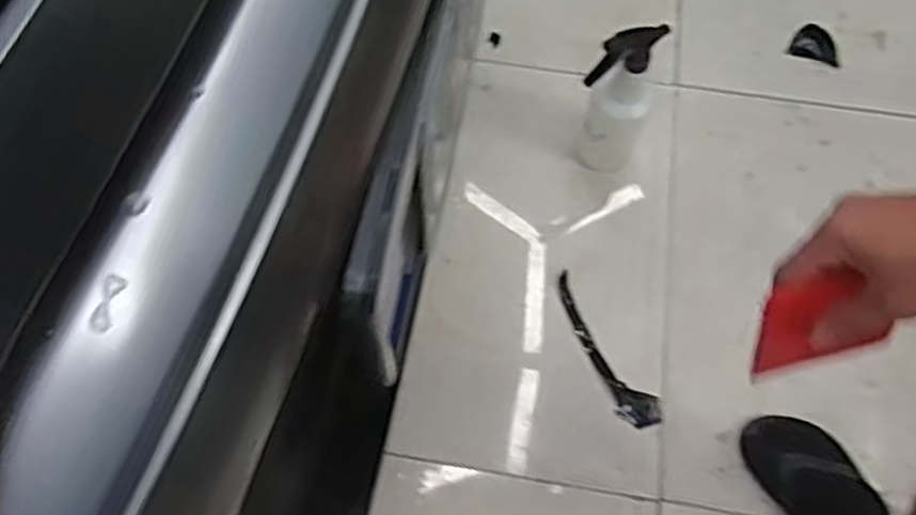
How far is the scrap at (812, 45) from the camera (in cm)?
130.4
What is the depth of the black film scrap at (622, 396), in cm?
109.6
